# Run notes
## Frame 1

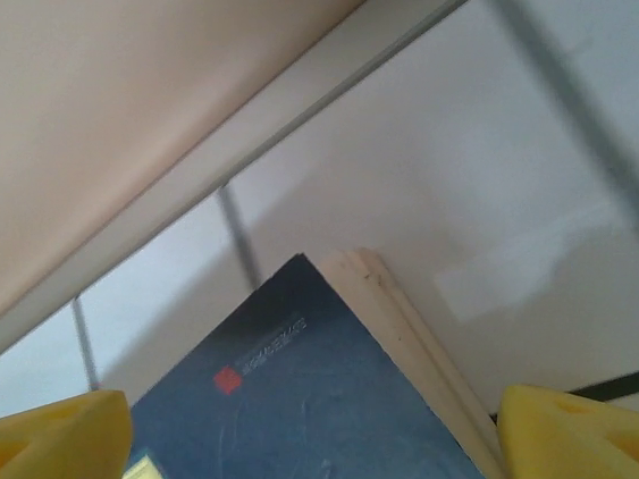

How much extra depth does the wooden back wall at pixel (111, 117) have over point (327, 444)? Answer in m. Approximately 0.051 m.
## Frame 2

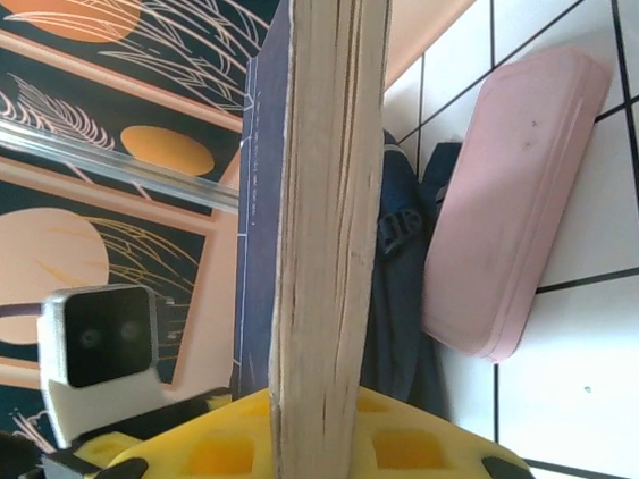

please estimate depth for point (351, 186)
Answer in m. Approximately 0.057 m.
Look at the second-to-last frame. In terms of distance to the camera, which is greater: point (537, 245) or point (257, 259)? Point (257, 259).
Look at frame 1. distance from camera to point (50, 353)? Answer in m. Approximately 0.210 m.
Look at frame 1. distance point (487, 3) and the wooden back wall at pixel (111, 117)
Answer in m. Approximately 0.118 m.
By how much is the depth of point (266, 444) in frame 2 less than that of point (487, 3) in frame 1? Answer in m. 0.051 m.
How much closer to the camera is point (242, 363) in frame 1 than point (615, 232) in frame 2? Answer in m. 0.142 m.
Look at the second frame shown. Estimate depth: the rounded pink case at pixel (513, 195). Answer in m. Approximately 0.285 m.
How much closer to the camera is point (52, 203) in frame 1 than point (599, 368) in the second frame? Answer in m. 0.058 m.
